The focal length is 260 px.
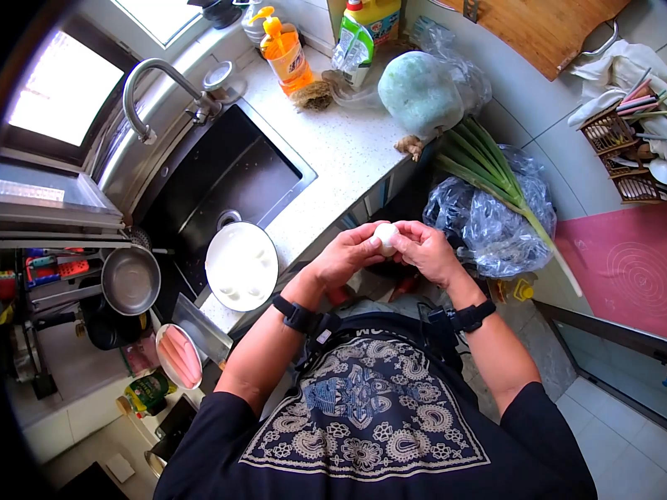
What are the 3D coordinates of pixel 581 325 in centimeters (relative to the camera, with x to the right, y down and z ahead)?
(112.2, 34.3, 70.8)

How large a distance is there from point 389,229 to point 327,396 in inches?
10.24

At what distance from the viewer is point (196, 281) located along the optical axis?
33.81 inches

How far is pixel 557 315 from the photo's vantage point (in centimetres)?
90.0

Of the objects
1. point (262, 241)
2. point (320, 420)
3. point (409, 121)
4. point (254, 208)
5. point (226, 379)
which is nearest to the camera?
point (320, 420)

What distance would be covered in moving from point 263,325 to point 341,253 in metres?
0.16

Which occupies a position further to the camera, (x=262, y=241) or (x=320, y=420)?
(x=262, y=241)

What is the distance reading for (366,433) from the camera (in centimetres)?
20.9

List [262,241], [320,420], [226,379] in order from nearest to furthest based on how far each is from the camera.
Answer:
[320,420], [226,379], [262,241]

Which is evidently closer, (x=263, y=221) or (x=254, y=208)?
(x=263, y=221)

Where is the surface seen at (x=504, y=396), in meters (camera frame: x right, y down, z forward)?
(0.240, 0.214, 0.263)

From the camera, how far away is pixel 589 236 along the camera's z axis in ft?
1.49

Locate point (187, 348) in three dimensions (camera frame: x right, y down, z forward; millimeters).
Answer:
(-419, 261, 590)

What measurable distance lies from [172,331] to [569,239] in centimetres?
124.0

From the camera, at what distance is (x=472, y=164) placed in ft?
1.74

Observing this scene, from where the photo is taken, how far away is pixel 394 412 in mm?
217

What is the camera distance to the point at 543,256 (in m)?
0.49

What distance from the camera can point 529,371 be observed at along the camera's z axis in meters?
0.25

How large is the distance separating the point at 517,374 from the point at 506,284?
1.14 metres

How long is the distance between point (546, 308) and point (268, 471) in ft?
4.82

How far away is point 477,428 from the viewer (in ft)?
0.62

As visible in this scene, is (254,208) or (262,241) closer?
(262,241)

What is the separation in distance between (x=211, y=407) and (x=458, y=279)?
38.2cm
